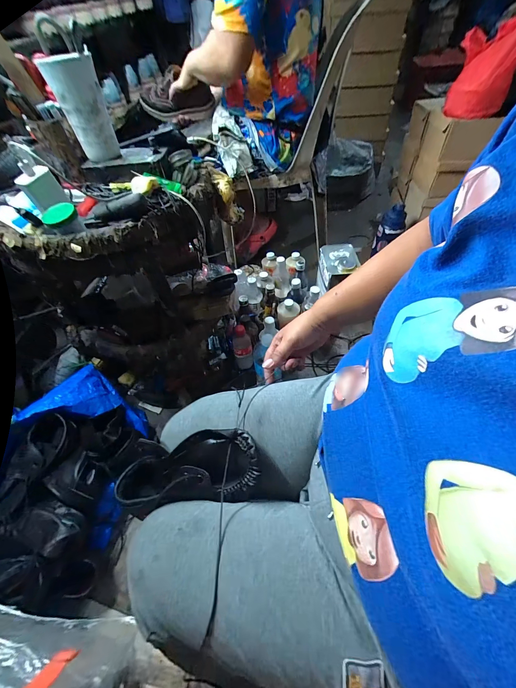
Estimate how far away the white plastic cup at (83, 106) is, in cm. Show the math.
Opposite edges: (62, 54), (97, 163)
Real span across the view ~ 19.7 cm
Apparent span = sqrt((97 - 62)**2 + (163 - 54)**2) = 114 px
Focal length ~ 280 px
Depth = focal length * real span / apparent span = 280 * 19.7 / 114 = 48.4 cm
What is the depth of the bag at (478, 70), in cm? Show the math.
Opposite edges: (513, 16), (484, 118)
Real span across the view ~ 28.6 cm
Apparent span = sqrt((513 - 484)**2 + (118 - 16)**2) = 106 px
Depth = focal length * real span / apparent span = 280 * 28.6 / 106 = 75.5 cm
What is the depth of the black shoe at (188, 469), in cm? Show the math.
Opposite edges: (114, 487), (258, 461)
Real span across the view ~ 18.9 cm
Apparent span = sqrt((258 - 114)**2 + (487 - 461)**2) = 146 px
Depth = focal length * real span / apparent span = 280 * 18.9 / 146 = 36.2 cm
